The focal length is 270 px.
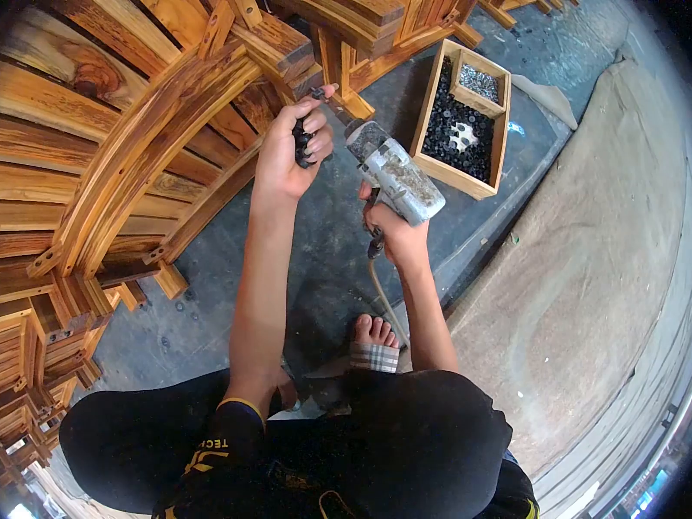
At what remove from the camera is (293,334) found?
576 millimetres

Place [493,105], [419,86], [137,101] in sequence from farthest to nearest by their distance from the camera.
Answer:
[419,86], [493,105], [137,101]

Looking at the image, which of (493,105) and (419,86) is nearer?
(493,105)

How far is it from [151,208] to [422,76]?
27.60 inches

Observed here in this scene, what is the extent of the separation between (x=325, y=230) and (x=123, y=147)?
42.0 cm

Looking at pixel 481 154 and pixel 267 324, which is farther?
pixel 481 154

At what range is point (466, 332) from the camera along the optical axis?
579mm

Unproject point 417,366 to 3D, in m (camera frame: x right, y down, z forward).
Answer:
(0.116, 0.168, 0.388)

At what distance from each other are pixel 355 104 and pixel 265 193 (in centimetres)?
34.9

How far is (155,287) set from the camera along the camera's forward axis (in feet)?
1.815

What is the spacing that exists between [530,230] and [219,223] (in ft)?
2.454

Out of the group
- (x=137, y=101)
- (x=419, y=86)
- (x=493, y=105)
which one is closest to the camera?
(x=137, y=101)

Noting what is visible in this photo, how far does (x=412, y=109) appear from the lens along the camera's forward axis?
550mm

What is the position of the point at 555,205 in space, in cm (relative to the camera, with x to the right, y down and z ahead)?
(58.3, -14.9, 55.3)

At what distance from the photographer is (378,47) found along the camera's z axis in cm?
47.6

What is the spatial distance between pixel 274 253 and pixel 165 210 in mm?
329

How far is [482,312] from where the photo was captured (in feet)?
1.890

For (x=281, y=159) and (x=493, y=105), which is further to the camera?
(x=493, y=105)

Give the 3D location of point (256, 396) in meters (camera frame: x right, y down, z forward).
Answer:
(-0.106, 0.168, 0.280)

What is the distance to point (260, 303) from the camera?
0.303 meters

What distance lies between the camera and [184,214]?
19.48 inches

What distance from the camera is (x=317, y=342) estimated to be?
0.575 m

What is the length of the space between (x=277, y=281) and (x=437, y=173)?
0.399 m
